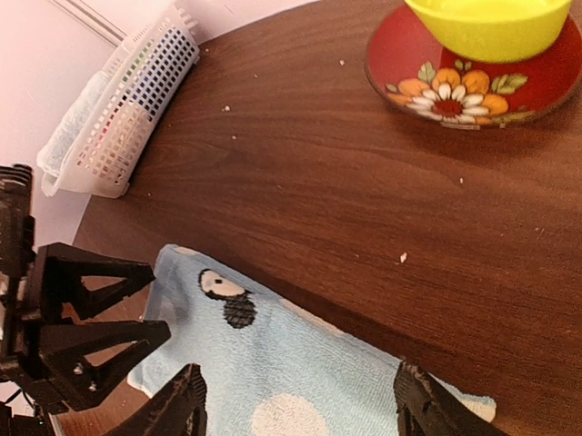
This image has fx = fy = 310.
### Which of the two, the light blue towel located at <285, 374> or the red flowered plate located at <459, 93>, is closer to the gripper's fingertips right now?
The light blue towel

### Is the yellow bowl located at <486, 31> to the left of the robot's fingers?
No

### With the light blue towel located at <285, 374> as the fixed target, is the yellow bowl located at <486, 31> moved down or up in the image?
Down

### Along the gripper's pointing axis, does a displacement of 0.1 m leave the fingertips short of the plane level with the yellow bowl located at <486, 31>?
No

